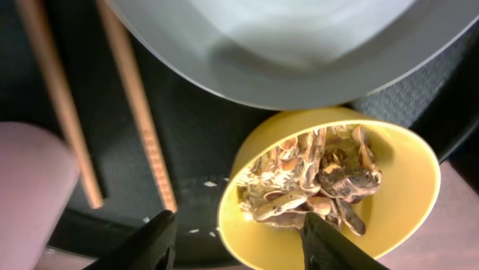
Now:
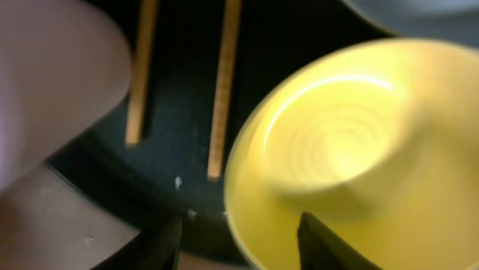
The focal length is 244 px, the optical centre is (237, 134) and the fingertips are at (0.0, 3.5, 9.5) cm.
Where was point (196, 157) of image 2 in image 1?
[153, 199]
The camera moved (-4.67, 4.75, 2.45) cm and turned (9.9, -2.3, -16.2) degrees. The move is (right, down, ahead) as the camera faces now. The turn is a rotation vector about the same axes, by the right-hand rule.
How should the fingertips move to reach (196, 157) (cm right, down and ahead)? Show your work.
Match in image 1: (153, 199)
Lens distortion: small
With the camera's turn undone = (153, 199) rotated by (-9.9, 2.3, 16.2) degrees = (138, 218)
Parallax in y = 218 - 157 = 61 px
Pixels from centre = 218 - 134 = 84 px
Depth = (focal length * move down - pixels from centre * move ahead) / parallax = (244 * 4.75 - 84 * 2.45) / 61 = (1159 - 205.8) / 61 = 953.2 / 61 = 15.6 cm
Right of the camera = (x - centre x) * depth / focal length = (196 - 237) * 15.6 / 244 = -2.6 cm
Down from the camera = (y - centre y) * depth / focal length = (157 - 134) * 15.6 / 244 = 1.5 cm
Offset = (right, down, depth) - fingertips = (-2.6, 1.5, 15.6) - (0.0, 3.5, 9.5) = (-2.6, -2.0, 6.1) cm
Between the fingers? no
